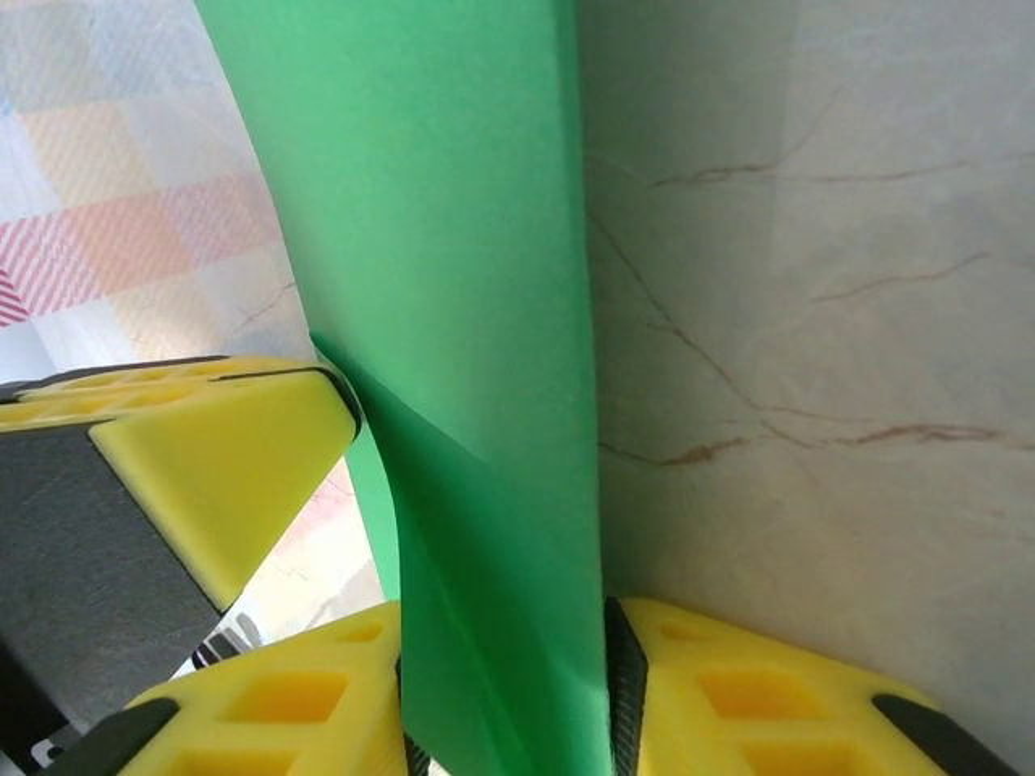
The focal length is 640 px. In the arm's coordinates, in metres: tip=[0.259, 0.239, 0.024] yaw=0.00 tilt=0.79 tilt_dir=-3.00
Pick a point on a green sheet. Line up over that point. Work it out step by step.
Green sheet: at (411, 122)
Where the gripper would land: (540, 612)
Offset right in the picture ≈ -0.026 m
Offset up in the picture ≈ 0.066 m
Picture right, in the arm's axes = (cos(yaw), sin(yaw)) = (cos(0.00), sin(0.00)) = (1.000, 0.000)
Picture up, in the arm's axes = (-sin(yaw), cos(yaw)) = (0.000, 1.000)
Move = offset right × picture right + offset up × picture up = -0.026 × (1.000, 0.000) + 0.066 × (0.000, 1.000) = (-0.026, 0.066) m
New position = tip + move = (0.259, 0.239) + (-0.026, 0.066) = (0.233, 0.305) m
Length of the move = √((-0.026)² + 0.066²) = 0.071 m
Lined up before the move (within 0.02 m)? 0.071 ≥ 0.02, so no
